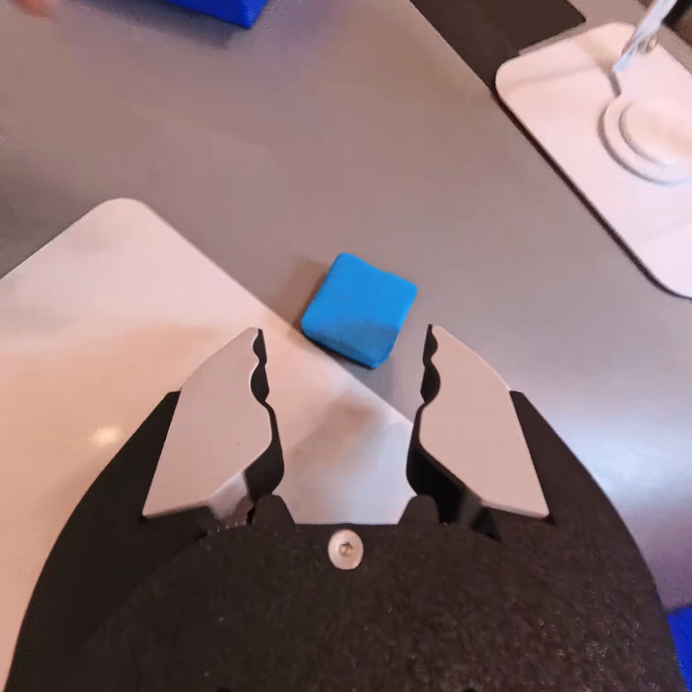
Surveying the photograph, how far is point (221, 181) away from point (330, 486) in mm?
199

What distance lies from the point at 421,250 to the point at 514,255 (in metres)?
0.06

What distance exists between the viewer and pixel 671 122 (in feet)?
0.71

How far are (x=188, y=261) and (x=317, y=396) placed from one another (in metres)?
0.11

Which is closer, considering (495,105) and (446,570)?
(446,570)

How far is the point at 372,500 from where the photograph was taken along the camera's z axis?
0.15 m

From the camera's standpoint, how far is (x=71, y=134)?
7.51 inches

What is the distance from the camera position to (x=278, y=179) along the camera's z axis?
7.63 inches

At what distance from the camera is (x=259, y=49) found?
0.22 m

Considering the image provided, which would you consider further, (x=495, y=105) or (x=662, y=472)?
(x=495, y=105)

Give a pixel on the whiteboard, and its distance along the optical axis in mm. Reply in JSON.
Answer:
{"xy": [112, 318], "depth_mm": 162}

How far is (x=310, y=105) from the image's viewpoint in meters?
0.21

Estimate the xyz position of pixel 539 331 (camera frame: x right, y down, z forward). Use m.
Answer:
(0.120, -0.009, 0.180)

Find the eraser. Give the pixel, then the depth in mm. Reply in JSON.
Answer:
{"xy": [359, 310], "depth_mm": 152}

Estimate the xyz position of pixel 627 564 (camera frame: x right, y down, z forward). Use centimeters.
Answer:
(5.0, 3.8, 5.1)

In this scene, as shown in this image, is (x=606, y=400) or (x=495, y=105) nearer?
(x=606, y=400)

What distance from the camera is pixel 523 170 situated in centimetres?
21.1

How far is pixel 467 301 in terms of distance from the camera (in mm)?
181

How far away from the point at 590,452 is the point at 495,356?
0.237ft
